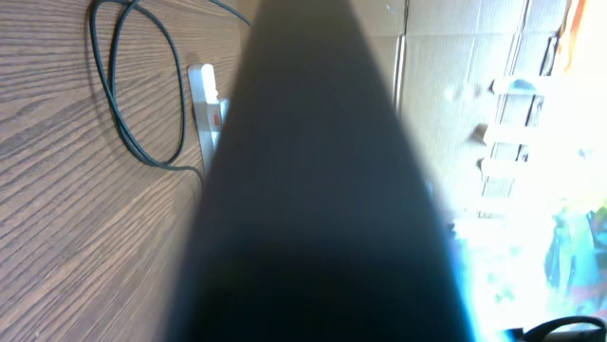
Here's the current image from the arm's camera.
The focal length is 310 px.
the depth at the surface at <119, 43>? 12.2in.
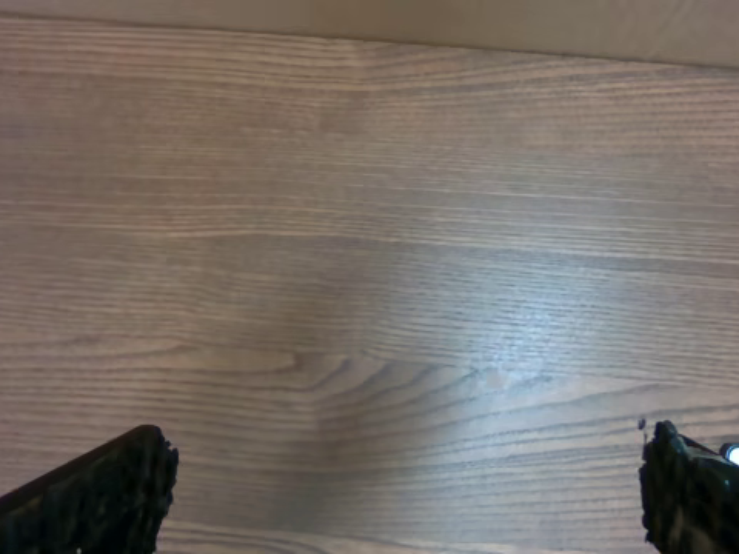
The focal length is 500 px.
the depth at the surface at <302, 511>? 14.0in.
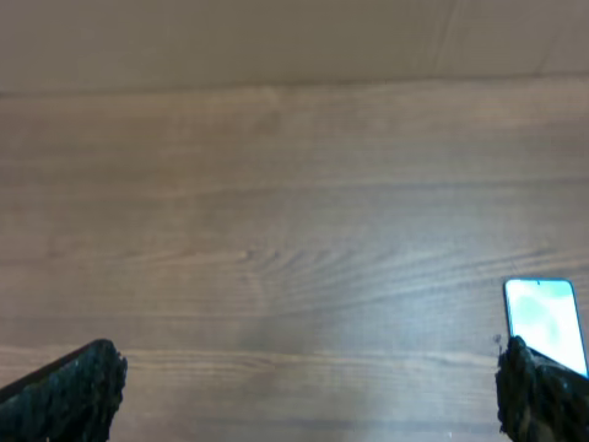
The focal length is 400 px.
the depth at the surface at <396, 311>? 18.4in.
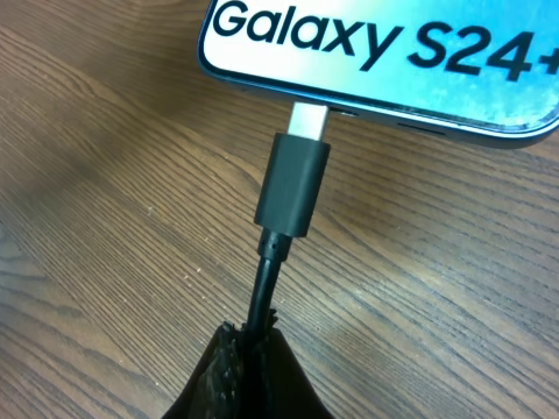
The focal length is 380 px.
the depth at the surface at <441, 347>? 8.7in.
